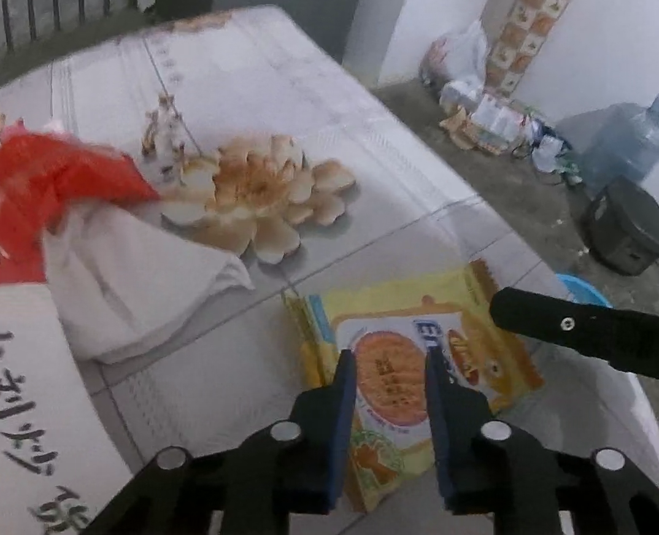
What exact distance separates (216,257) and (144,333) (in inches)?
1.94

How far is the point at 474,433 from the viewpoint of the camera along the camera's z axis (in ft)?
0.245

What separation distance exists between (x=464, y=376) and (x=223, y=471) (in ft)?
0.402

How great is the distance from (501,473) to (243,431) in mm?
105

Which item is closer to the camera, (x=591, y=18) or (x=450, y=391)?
(x=450, y=391)

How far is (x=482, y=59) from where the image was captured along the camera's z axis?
1245 millimetres

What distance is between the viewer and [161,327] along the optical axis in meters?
0.153

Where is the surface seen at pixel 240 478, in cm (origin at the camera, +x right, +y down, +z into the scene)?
(-1.9, 4.1, 6.5)

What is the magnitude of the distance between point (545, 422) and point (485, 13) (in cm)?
167.8

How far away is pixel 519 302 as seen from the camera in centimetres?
14.7

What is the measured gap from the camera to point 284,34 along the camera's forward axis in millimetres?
330

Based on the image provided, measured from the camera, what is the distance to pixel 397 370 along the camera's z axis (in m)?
0.157

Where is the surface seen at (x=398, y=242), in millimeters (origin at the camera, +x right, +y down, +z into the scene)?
(38, -14, 206)

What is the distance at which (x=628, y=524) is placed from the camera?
3.7cm

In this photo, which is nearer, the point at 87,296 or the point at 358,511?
the point at 358,511

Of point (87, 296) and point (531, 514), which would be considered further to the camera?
point (87, 296)

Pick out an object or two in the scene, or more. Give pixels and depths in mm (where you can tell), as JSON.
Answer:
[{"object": "red wrapper", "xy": [41, 186]}, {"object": "yellow snack wrapper", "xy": [421, 339], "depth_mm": 167}, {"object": "water jug", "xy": [630, 143]}]

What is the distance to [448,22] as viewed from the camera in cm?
119.4
